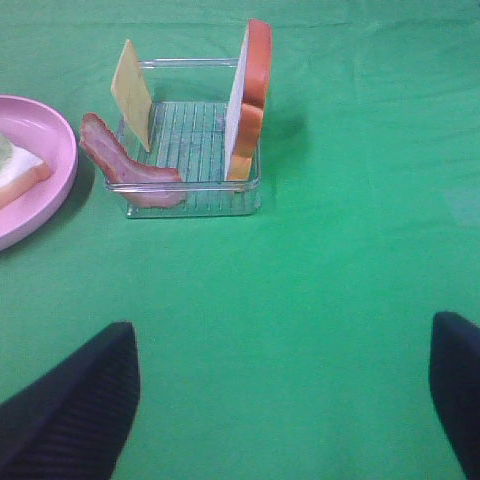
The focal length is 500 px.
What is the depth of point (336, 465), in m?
0.330
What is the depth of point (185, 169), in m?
0.502
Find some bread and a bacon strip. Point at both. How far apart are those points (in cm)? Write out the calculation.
Bread: at (244, 114), depth ≈ 41.4 cm
Bacon strip: at (97, 140), depth ≈ 41.8 cm
Difference across the image ≈ 12.4 cm
Depth difference = 41.8 − 41.4 = 0.4 cm
Straight-line distance = √(difference across the image² + depth difference²) = √(12.4² + 0.4²) = 12.4 cm
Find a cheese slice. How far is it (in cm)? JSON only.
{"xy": [4, 170], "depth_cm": 46.5}
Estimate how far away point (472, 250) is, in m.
0.444
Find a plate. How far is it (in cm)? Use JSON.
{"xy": [35, 127], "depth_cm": 52.1}
